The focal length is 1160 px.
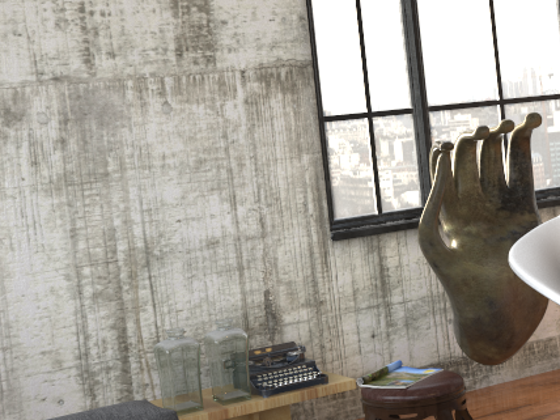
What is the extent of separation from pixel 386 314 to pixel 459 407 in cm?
160

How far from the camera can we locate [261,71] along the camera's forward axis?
5.83 meters

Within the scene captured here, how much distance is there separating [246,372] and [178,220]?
87cm

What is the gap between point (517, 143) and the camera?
5911mm

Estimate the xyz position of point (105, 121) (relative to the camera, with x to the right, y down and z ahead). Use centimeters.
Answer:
(-81, -42, 548)

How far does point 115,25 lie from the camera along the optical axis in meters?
5.50

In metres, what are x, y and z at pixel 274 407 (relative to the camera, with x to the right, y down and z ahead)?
(-0.02, 0.87, 5.20)

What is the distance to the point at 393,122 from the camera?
20.6ft

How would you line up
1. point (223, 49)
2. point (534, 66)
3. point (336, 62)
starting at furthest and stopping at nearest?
point (534, 66)
point (336, 62)
point (223, 49)

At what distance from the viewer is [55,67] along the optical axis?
5380 millimetres

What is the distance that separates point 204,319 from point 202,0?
1.56 metres

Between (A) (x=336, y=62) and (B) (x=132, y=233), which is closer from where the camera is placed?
(B) (x=132, y=233)

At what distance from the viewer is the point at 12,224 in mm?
5306

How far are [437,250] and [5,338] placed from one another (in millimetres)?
2047

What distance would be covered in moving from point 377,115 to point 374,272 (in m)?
0.85

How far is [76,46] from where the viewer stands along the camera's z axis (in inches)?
213

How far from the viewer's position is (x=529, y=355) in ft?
21.6

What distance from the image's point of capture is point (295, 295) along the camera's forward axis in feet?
19.4

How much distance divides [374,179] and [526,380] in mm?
1440

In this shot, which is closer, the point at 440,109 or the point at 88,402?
the point at 88,402

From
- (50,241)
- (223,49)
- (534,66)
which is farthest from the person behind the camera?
(534,66)

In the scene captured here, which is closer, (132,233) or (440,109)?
(132,233)

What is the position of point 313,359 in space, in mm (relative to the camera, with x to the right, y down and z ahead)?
(174, 758, 5973)
